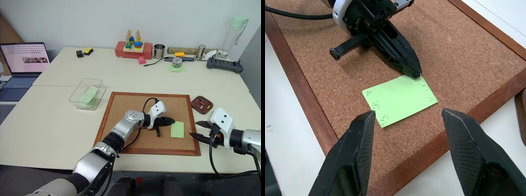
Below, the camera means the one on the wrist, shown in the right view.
How far does the spot at <382, 77> lie from the point of view of this shot? [cm] Just the number.
19.9
What's the distance from my viewpoint to the note at <399, 99>? [cm] Just the number.
18.7
From where the camera sits, does the spot at <359, 30> lie nearer than the spot at <482, 16>?
Yes.
depth of the spot at <398, 53>
[cm] Just the number.
18.6
From the camera's point of view, is the spot at <396, 71> or the spot at <300, 134> farther away?
spot at <396, 71>
